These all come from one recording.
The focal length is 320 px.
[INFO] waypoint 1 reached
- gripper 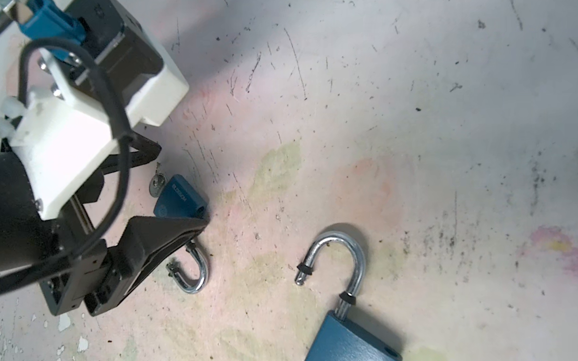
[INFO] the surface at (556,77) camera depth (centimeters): 17
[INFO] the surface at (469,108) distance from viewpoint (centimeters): 18
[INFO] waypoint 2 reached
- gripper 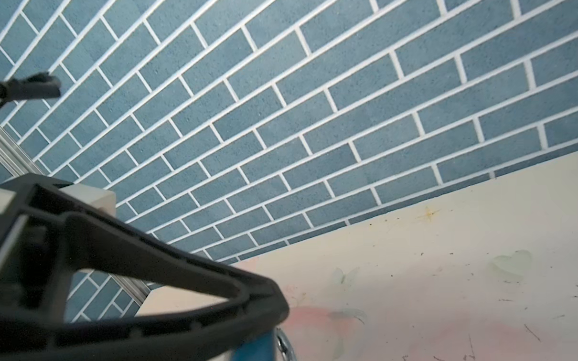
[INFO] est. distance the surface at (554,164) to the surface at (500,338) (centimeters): 25
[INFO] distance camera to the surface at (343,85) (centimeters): 46
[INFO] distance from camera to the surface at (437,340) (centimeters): 32
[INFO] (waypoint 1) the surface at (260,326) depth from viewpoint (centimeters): 21
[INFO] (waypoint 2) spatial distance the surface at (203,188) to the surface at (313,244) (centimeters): 22
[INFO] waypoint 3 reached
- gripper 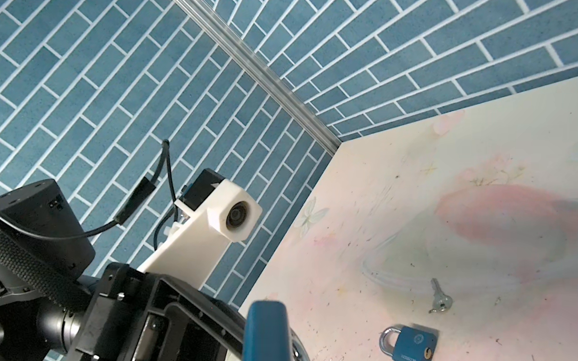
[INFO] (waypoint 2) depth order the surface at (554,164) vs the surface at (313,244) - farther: surface at (313,244)
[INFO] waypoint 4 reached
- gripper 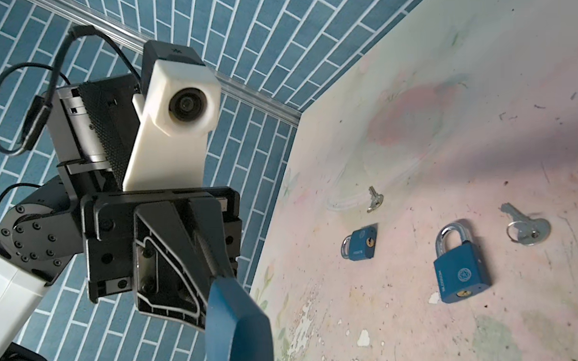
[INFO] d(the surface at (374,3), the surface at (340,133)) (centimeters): 20
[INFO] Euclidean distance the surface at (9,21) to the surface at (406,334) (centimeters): 100
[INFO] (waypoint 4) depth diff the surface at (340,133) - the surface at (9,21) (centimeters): -12
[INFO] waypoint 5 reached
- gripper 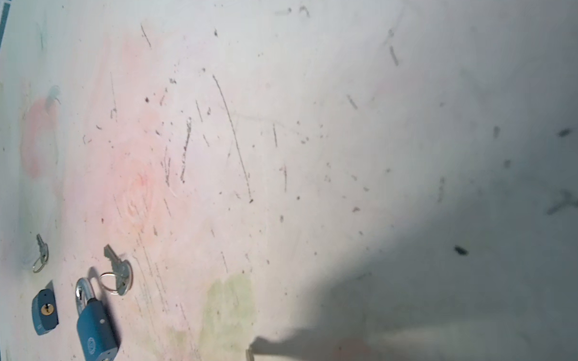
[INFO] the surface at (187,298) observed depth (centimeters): 15
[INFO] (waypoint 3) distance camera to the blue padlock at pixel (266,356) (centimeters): 8
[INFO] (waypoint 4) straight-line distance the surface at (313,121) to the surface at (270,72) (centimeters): 16
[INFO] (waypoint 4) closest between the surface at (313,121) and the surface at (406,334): surface at (406,334)
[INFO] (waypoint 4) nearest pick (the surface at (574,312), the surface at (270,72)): surface at (574,312)
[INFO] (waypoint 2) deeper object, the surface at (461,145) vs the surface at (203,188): surface at (203,188)
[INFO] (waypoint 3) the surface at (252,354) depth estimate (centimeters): 8
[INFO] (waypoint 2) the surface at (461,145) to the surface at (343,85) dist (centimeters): 18
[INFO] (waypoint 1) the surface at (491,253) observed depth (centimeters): 17
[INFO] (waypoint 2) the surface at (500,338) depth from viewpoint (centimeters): 30
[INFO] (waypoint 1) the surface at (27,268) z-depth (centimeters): 14
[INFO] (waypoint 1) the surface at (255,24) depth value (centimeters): 25
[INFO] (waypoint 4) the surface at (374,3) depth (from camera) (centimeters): 56
